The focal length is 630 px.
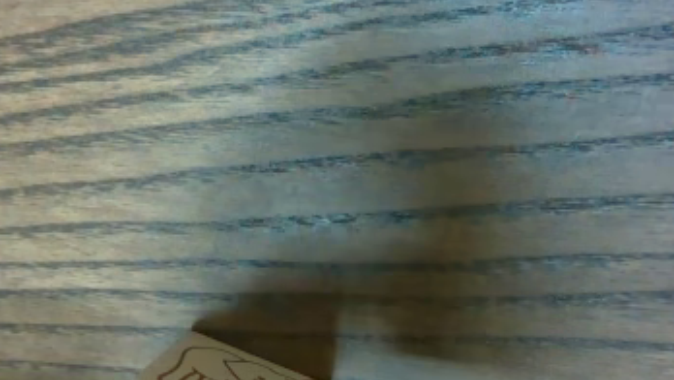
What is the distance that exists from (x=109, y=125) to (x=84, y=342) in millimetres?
46

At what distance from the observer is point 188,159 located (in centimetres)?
12.0

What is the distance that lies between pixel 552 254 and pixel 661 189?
0.063ft

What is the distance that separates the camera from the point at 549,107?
0.11 meters

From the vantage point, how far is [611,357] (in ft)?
0.38

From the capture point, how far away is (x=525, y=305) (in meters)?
0.12

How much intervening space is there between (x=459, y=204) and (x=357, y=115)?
0.02 meters

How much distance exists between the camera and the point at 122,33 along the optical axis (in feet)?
0.39

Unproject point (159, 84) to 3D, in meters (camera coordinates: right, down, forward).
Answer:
(-0.034, -0.020, 0.119)

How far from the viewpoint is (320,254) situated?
11.8cm

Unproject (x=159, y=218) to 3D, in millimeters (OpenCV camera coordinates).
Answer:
(-35, 5, 121)

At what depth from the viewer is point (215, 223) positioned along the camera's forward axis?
12.0 cm

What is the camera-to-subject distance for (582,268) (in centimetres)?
11.4

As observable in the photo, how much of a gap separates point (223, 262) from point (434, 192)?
41mm

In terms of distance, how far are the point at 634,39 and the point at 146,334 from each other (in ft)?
0.33

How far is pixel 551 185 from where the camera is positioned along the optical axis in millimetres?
113

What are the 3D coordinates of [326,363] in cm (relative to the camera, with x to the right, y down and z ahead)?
(-0.2, 3.3, 12.0)
